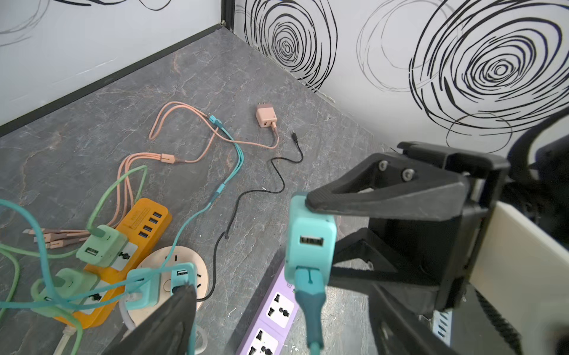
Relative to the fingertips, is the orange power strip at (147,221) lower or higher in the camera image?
higher
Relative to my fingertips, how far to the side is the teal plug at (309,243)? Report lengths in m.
right by 0.015
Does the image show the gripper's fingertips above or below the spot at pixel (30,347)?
above
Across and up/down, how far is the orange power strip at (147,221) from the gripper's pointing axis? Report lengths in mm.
left by 200 and down by 98
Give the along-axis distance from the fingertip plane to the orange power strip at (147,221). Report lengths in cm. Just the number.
18.2
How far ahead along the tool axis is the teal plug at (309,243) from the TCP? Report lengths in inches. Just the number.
0.8
